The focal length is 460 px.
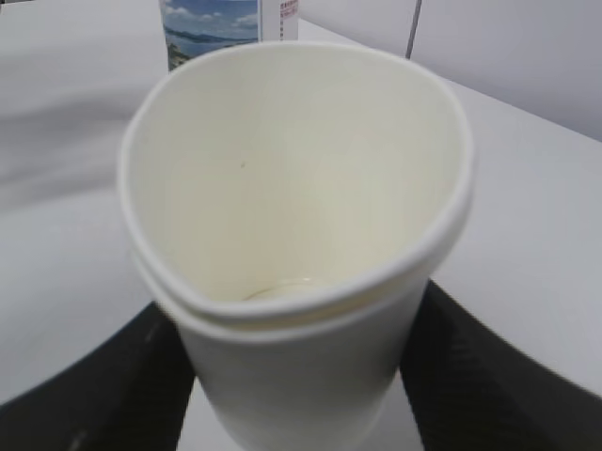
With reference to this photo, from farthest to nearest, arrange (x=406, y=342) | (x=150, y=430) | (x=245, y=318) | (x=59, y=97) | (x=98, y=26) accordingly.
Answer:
(x=98, y=26)
(x=59, y=97)
(x=406, y=342)
(x=150, y=430)
(x=245, y=318)

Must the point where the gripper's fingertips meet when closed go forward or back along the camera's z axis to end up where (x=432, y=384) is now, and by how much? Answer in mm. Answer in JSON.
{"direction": "back", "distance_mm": 24}

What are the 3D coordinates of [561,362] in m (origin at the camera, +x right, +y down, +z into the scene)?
(0.104, 0.062, 0.188)

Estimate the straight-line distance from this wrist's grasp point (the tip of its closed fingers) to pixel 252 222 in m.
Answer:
0.026

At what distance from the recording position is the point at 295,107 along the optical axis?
10.9cm

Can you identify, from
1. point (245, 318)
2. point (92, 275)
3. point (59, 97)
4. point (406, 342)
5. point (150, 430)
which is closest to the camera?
point (245, 318)

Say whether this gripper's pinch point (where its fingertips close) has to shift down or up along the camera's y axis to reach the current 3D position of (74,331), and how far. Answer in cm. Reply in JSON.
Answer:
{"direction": "down", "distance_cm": 2.6}

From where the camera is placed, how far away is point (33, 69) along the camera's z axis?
431mm

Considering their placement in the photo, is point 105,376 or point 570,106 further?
point 570,106

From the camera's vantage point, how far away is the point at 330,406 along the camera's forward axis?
9.0 centimetres

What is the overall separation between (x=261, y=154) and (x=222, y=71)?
2.3 centimetres

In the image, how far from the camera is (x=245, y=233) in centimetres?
13.0

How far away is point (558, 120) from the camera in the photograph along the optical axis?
0.403m

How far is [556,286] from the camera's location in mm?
224

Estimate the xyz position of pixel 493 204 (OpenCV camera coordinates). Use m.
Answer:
(0.114, -0.002, 0.279)

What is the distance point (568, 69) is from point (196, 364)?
40.5cm

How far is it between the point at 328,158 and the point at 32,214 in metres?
0.211

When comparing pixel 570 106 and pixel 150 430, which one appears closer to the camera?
pixel 150 430

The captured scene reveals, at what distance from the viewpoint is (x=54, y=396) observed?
69 mm

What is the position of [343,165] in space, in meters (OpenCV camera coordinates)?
(0.010, -0.011, 0.116)

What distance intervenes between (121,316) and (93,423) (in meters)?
0.148

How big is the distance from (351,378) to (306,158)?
56 millimetres

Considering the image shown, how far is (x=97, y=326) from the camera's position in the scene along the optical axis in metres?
0.195

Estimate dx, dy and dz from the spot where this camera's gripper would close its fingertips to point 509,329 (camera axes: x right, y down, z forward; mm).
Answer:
(90, 27, 80)

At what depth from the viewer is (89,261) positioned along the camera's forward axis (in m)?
0.228

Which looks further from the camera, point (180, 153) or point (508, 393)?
point (180, 153)

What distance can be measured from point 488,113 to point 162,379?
1.205 feet
